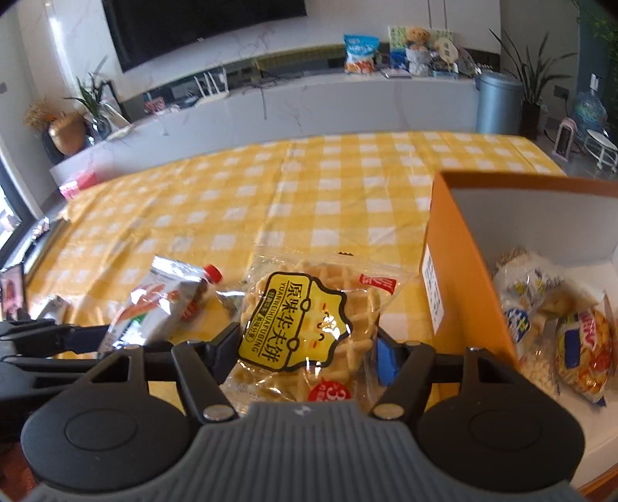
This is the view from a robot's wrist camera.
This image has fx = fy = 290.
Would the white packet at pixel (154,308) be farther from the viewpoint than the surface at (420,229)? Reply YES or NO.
NO
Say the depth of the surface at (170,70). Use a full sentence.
From the lens, the surface at (170,70) is about 1365 mm away.
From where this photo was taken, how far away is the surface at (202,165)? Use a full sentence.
The surface at (202,165) lies at roughly 512 mm from the camera.
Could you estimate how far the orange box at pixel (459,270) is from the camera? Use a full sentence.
The distance between the lens and the orange box at pixel (459,270) is 150 mm.
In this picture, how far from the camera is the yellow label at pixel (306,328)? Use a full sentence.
The camera is separated from the yellow label at pixel (306,328) by 122 mm.
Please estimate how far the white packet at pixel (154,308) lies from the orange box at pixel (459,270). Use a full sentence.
The distance from the white packet at pixel (154,308) to the orange box at pixel (459,270) is 185 mm.
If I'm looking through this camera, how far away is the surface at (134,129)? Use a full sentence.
The z-distance from the camera to the surface at (134,129) is 1426 mm.
